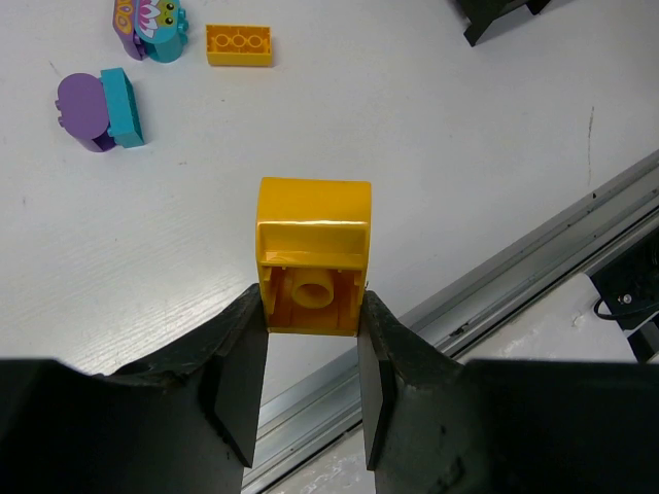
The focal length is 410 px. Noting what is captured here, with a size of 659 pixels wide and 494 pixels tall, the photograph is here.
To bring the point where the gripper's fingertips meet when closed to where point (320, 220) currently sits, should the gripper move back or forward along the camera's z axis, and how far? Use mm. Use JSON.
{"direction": "back", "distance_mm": 37}

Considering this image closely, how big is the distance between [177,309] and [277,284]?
26.9 cm

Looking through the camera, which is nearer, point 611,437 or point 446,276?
point 611,437

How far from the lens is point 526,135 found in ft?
1.512

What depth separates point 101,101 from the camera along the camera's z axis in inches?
14.06

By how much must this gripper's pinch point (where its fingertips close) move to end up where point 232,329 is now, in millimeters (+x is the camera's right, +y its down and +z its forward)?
(-18, 3, -50)

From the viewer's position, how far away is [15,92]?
37.5 centimetres

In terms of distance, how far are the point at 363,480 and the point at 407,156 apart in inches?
12.73

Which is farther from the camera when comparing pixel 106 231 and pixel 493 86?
pixel 493 86

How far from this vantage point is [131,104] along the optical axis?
1.205 ft

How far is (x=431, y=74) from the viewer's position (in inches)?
17.78

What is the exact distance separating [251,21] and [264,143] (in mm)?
137

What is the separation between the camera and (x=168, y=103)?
0.398 metres

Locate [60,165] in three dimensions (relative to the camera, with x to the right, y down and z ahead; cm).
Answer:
(-25.0, -8.0, 37.2)

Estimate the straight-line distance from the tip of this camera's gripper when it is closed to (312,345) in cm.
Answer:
25.0

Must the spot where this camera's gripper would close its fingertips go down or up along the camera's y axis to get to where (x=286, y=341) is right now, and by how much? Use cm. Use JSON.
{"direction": "down", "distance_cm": 6.9}

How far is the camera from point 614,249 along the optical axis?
0.457 m

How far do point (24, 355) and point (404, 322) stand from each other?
1.131 feet

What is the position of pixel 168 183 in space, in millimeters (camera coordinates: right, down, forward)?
(-154, -64, 386)

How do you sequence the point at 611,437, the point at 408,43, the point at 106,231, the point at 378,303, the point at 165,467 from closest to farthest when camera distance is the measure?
the point at 611,437
the point at 165,467
the point at 378,303
the point at 106,231
the point at 408,43

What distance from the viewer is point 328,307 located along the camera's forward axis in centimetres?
14.2

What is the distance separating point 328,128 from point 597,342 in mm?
367

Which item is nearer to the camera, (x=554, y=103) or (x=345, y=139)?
(x=345, y=139)

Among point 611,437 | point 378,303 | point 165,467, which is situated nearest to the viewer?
point 611,437

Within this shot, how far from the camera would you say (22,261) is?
35.5cm

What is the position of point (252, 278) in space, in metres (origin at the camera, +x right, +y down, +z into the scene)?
(-0.073, 0.026, 0.387)

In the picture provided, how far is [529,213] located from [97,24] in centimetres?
49.2
